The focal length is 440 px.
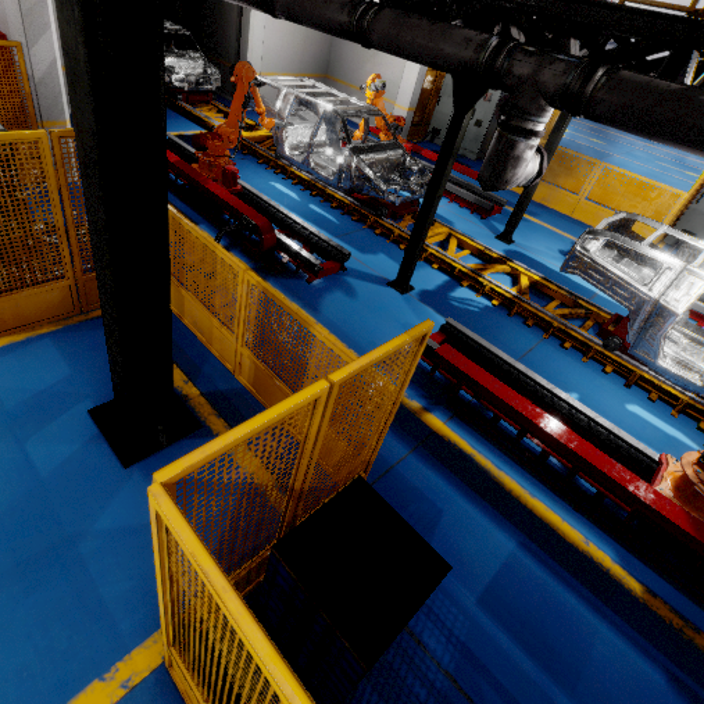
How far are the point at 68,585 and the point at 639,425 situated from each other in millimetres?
6755

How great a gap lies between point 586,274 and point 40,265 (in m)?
7.17

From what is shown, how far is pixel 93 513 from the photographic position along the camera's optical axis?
147 inches

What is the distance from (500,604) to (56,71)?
958cm

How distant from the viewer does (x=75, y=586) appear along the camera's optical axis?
3319mm

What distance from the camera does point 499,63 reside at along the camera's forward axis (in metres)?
4.81

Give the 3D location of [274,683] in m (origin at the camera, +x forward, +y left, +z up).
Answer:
(1.40, 0.24, -1.00)

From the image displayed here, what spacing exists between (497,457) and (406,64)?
12838 millimetres

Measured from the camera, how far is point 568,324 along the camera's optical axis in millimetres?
7461

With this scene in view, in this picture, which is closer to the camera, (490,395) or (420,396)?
(490,395)

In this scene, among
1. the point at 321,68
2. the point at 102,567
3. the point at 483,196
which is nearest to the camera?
the point at 102,567

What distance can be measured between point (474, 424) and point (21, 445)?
15.9 ft

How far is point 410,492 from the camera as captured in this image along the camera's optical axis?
15.4 ft

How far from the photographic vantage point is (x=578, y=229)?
11.8m

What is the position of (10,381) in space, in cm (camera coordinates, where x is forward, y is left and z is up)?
(444, 363, -30)

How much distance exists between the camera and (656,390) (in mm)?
6938

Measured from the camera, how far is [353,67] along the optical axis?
14748 mm

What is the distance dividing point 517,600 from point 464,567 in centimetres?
49

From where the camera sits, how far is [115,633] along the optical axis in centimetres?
319

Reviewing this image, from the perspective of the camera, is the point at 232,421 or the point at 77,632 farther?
the point at 232,421

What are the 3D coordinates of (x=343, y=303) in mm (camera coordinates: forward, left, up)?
(6919, 153, 784)

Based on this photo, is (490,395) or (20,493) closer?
(20,493)

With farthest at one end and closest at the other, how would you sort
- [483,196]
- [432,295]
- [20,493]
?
[483,196] → [432,295] → [20,493]
